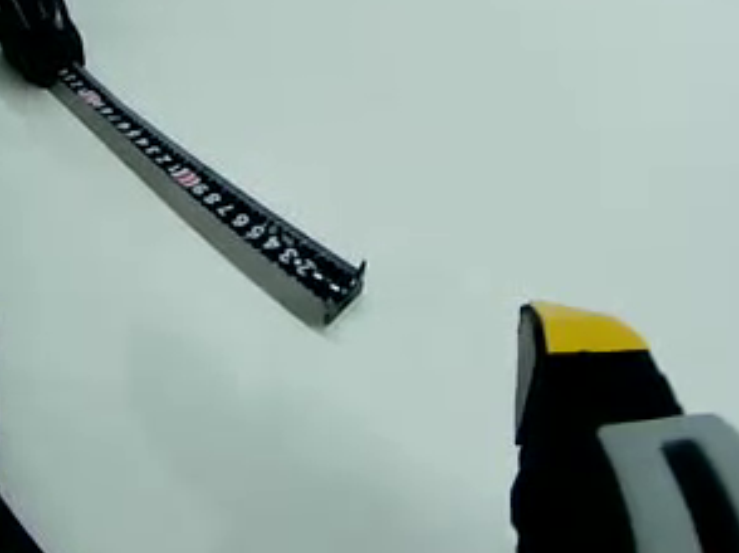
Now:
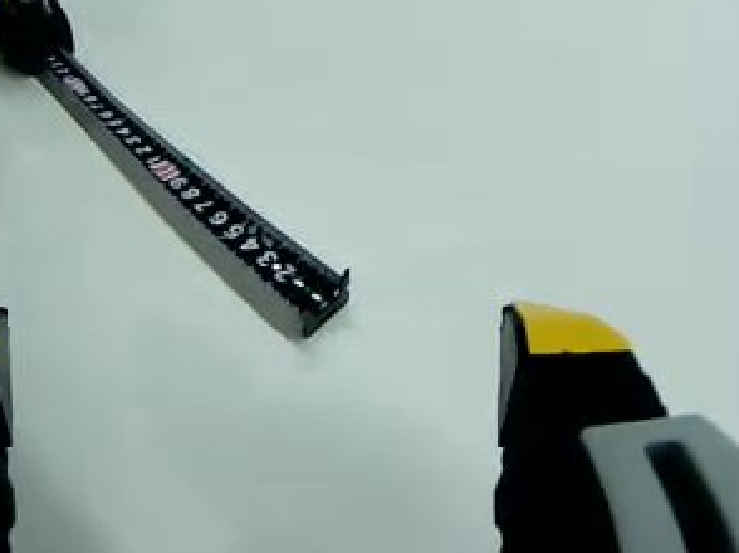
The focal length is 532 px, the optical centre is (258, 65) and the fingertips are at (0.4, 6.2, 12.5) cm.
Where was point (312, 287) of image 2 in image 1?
[331, 279]
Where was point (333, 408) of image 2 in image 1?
[353, 387]
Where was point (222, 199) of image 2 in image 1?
[242, 203]
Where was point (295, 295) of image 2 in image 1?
[316, 286]
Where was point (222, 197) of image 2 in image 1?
[242, 201]
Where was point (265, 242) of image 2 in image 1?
[285, 240]
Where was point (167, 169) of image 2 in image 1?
[188, 177]
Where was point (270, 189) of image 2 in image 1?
[284, 193]
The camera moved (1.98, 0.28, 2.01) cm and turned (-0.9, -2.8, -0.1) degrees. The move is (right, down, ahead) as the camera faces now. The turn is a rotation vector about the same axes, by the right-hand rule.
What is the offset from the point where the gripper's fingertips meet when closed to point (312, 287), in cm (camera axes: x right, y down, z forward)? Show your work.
Match in image 1: (331, 279)
Lens distortion: large, but it mostly cancels out here
Corrected for the turn = (331, 279) rotated by (0.9, 2.8, 0.1) degrees = (357, 271)
Shift in x = 357 − 312 = 45 px
Pixels from centre = 357 − 258 = 99 px
Depth = (focal length × move right − pixels from centre × move ahead) ÷ shift = (532 × 1.98 − 99 × 2.01) ÷ 45 = (1053.36 − 198.99) ÷ 45 = 854.37 ÷ 45 = 19.0 cm
Right of the camera ≈ 2.0 cm
Down from the camera ≈ 8.4 cm
From the fingertips = (right, down, depth) − fingertips = (2.0, 8.4, 19.0) − (0.4, 6.2, 12.5) = (1.6, 2.2, 6.5) cm
Between the fingers? no
